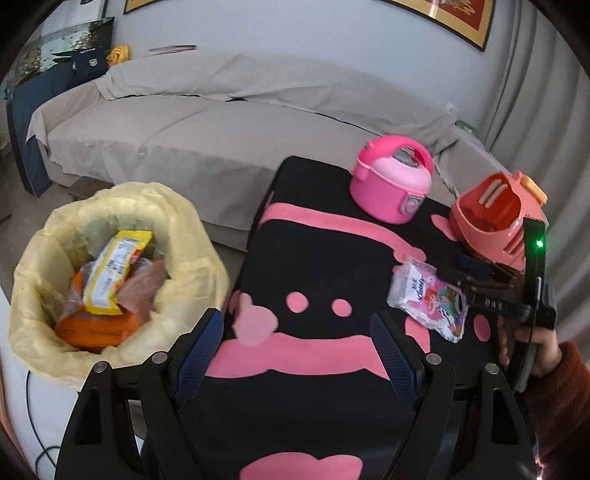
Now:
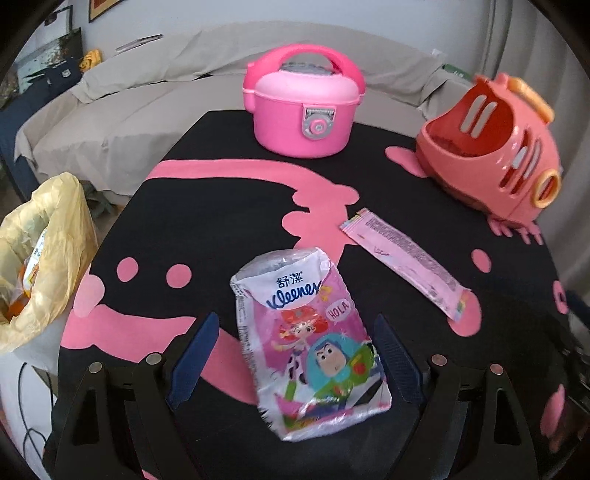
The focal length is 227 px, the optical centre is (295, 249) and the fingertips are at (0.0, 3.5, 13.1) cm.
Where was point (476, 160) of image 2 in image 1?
[494, 234]
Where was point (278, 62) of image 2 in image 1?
[391, 151]
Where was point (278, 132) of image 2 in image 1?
[380, 202]
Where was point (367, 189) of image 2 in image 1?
[428, 251]
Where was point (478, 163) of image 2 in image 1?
[495, 236]
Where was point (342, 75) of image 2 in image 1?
[424, 167]
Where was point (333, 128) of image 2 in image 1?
[416, 208]
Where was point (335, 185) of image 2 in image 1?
[412, 247]
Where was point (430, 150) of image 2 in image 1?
[462, 222]
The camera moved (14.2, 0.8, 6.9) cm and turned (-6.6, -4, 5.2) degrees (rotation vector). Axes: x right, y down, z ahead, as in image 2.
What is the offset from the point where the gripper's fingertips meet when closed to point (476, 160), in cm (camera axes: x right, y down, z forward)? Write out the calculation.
Same point in image 1: (494, 234)
Lens distortion: too large to triangulate
Depth by eye ≈ 16.0 cm
Right of the camera ≈ 18.1 cm
Down from the camera ≈ -8.9 cm
Offset = (right, down, depth) - fingertips = (18.1, -8.9, 16.0) - (0.0, 3.5, 13.1) = (18.1, -12.4, 2.9) cm
If I closed now, would that point be between the fingertips? no
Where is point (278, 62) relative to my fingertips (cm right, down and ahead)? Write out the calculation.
Same point in image 1: (391, 151)
Lens distortion: too large to triangulate
Depth by eye ≈ 15.7 cm
Right of the camera ≈ -1.6 cm
Down from the camera ≈ -17.4 cm
Offset = (right, down, depth) - fingertips = (-1.6, -17.4, 15.7) - (0.0, 3.5, 13.1) = (-1.6, -20.9, 2.6) cm
If I closed now, would that point be between the fingertips? no
